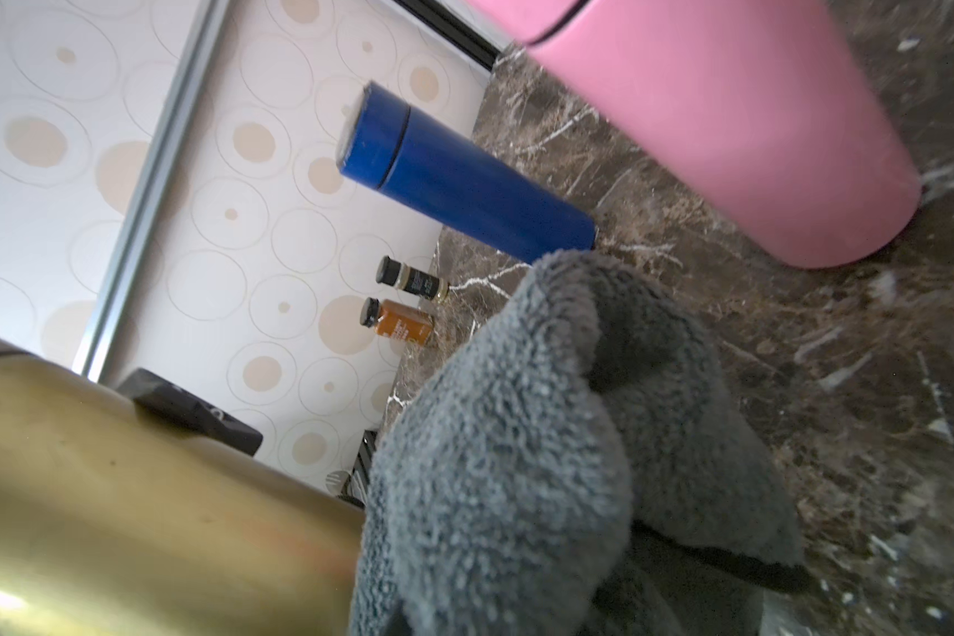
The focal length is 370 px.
Query: Quick check: width of the lid located at x=371, y=135? Use meters.
Result: ~0.037 m.
